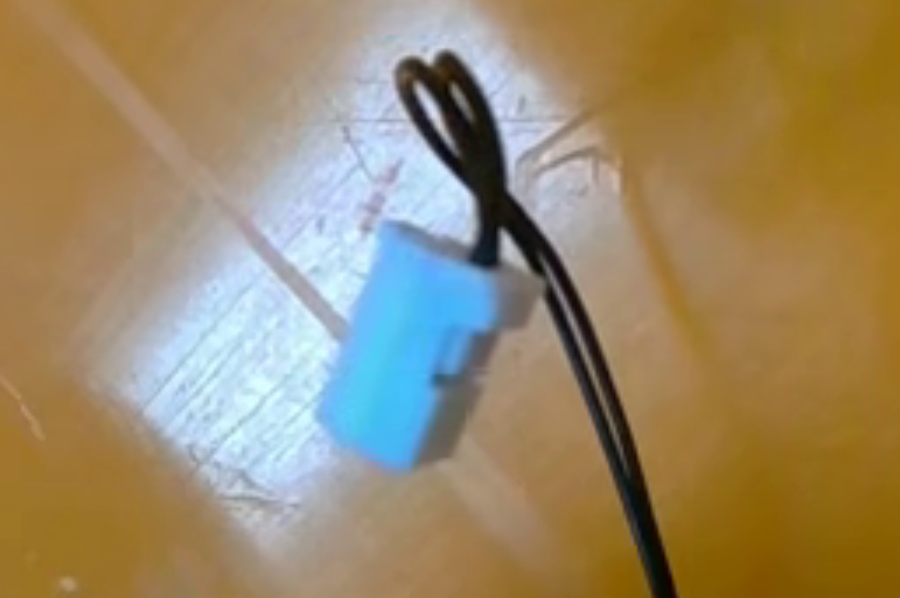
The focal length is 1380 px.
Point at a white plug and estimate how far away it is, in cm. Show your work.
Position in the image: (428, 344)
Edges: (346, 329), (478, 375)
Apparent size = sqrt((478 - 346)**2 + (375 - 329)**2) = 140 px
Actual size ~ 1.0 cm
Distance = focal length * actual size / apparent size = 1380 * 1.0 / 140 = 9.9 cm
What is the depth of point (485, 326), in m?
0.10
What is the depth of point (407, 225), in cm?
10.0
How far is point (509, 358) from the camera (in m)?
0.10
